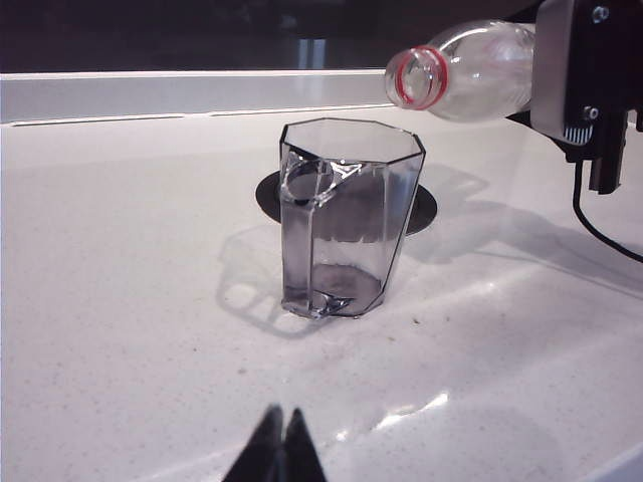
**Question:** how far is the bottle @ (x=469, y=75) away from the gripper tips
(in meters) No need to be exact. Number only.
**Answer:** 0.22

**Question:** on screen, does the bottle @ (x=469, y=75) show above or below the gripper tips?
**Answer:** above

